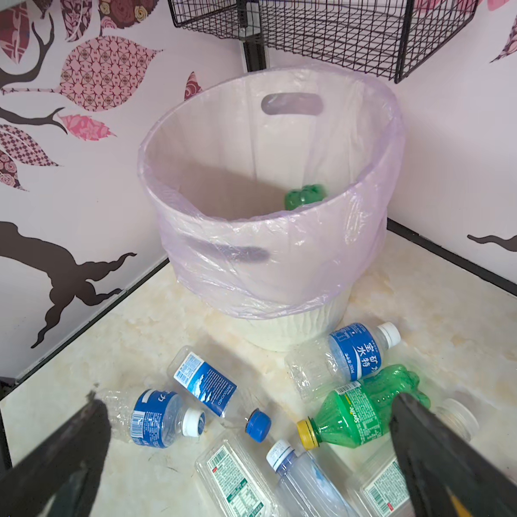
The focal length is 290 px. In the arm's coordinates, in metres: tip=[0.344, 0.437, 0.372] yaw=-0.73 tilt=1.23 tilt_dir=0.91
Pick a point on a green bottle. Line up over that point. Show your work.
Green bottle: at (351, 421)
Spot straight below the gripper: (297, 500)
Offset right in the image ~ 0.072 m
Offset up in the image ~ 0.063 m
Image right, in the arm's axes = (cos(yaw), sin(yaw)) = (cos(-0.73), sin(-0.73)) = (0.745, -0.667)
Image up, in the arm's axes = (-sin(yaw), cos(yaw)) = (0.667, 0.745)
Move = offset right * image right + offset up * image up = 0.072 * (0.745, -0.667) + 0.063 * (0.667, 0.745) = (0.096, -0.001) m
New position = tip + move = (0.344, 0.437) + (0.096, -0.001) = (0.440, 0.436) m
Distance to move = sqrt(0.096**2 + (-0.001)**2) = 0.096 m
Lined up to begin with (within 0.02 m)? 0.096 >= 0.02, so no
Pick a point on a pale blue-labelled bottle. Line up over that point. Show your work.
Pale blue-labelled bottle: at (308, 494)
Spot straight below the gripper: (297, 500)
Offset right in the image ~ 0.013 m
Offset up in the image ~ 0.005 m
Image right, in the arm's axes = (cos(yaw), sin(yaw)) = (cos(-0.73), sin(-0.73)) = (0.745, -0.667)
Image up, in the arm's axes = (-sin(yaw), cos(yaw)) = (0.667, 0.745)
Move = offset right * image right + offset up * image up = 0.013 * (0.745, -0.667) + 0.005 * (0.667, 0.745) = (0.013, -0.005) m
New position = tip + move = (0.344, 0.437) + (0.013, -0.005) = (0.357, 0.432) m
Distance to move = sqrt(0.013**2 + (-0.005)**2) = 0.014 m
Lined up to begin with (within 0.02 m)? 0.014 < 0.02, so yes
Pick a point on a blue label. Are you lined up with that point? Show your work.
Blue label: at (353, 338)
Spot straight below the gripper: (297, 500)
Offset right in the image ~ 0.096 m
Offset up in the image ~ 0.153 m
Image right, in the arm's axes = (cos(yaw), sin(yaw)) = (cos(-0.73), sin(-0.73)) = (0.745, -0.667)
Image up, in the arm's axes = (-sin(yaw), cos(yaw)) = (0.667, 0.745)
Move = offset right * image right + offset up * image up = 0.096 * (0.745, -0.667) + 0.153 * (0.667, 0.745) = (0.174, 0.050) m
New position = tip + move = (0.344, 0.437) + (0.174, 0.050) = (0.518, 0.487) m
Distance to move = sqrt(0.174**2 + 0.050**2) = 0.181 m
Lined up (within 0.02 m)? 0.181 >= 0.02, so no
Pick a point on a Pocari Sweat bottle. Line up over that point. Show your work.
Pocari Sweat bottle: at (230, 401)
Spot straight below the gripper: (297, 500)
Offset right in the image ~ -0.073 m
Offset up in the image ~ 0.093 m
Image right, in the arm's axes = (cos(yaw), sin(yaw)) = (cos(-0.73), sin(-0.73)) = (0.745, -0.667)
Image up, in the arm's axes = (-sin(yaw), cos(yaw)) = (0.667, 0.745)
Move = offset right * image right + offset up * image up = -0.073 * (0.745, -0.667) + 0.093 * (0.667, 0.745) = (0.008, 0.118) m
New position = tip + move = (0.344, 0.437) + (0.008, 0.118) = (0.352, 0.555) m
Distance to move = sqrt(0.008**2 + 0.118**2) = 0.118 m
Lined up to begin with (within 0.02 m)? 0.118 >= 0.02, so no
